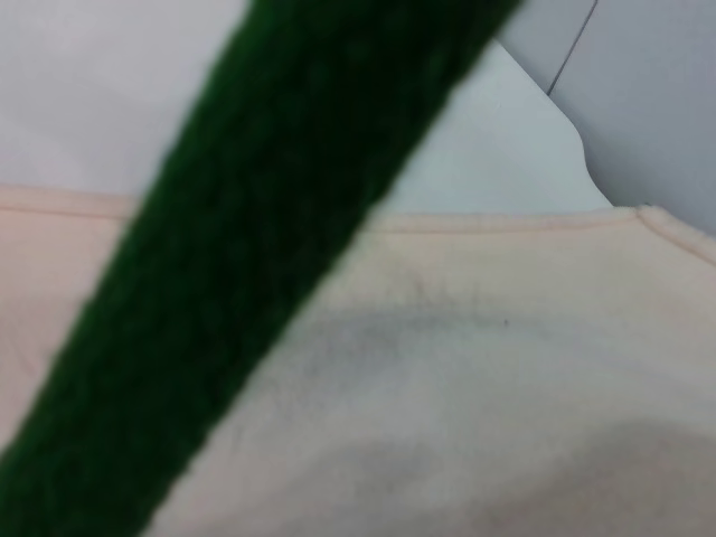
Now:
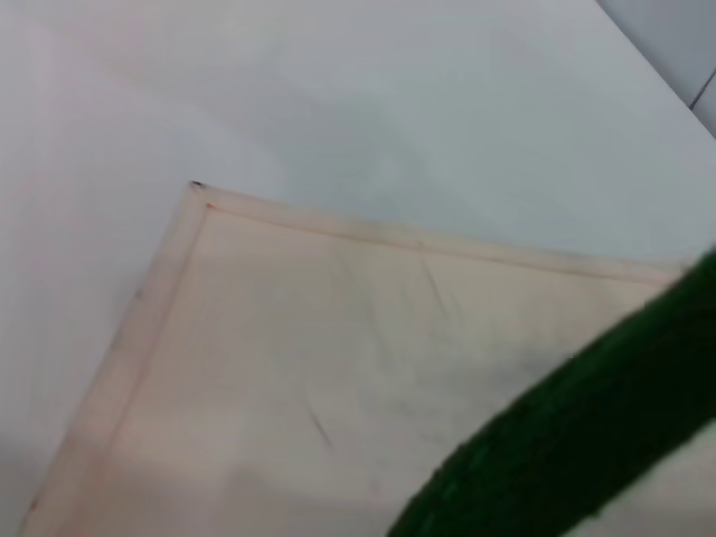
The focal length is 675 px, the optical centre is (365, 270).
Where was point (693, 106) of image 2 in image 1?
[550, 92]
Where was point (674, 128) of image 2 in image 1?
[532, 112]
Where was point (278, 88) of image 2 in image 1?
[124, 70]
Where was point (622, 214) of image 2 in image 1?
[485, 192]
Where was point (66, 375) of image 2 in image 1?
out of view
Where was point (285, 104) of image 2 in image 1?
[132, 85]
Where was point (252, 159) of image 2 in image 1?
[92, 141]
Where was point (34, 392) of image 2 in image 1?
out of view
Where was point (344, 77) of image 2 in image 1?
[198, 60]
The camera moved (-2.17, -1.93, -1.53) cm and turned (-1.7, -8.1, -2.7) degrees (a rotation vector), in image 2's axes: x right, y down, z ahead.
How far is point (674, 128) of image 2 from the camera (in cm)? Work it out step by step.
Match in image 1: (532, 112)
Lens distortion: small
With the camera's turn undone = (532, 112) rotated by (1.7, 8.1, 2.7) degrees = (648, 93)
Shift in y = 93 − 128 = -35 px
Pixels from centre = 93 − 270 = -177 px
Depth = (focal length × move down − pixels from centre × move ahead) / shift = (675 × (-1.93) − (-177) × (-1.53)) / (-35) = (-1302.75 − 270.81) / (-35) = -1573.56 / (-35) = 45.0 cm
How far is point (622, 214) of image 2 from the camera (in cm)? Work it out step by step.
Match in image 1: (485, 192)
Lens distortion: small
With the camera's turn undone = (485, 192) rotated by (1.7, 8.1, 2.7) degrees = (592, 177)
Shift in y = 177 − 214 = -37 px
Pixels from centre = 177 − 270 = -93 px
Depth = (focal length × move down − pixels from centre × move ahead) / shift = (675 × (-1.93) − (-93) × (-1.53)) / (-37) = (-1302.75 − 142.29) / (-37) = -1445.04 / (-37) = 39.1 cm
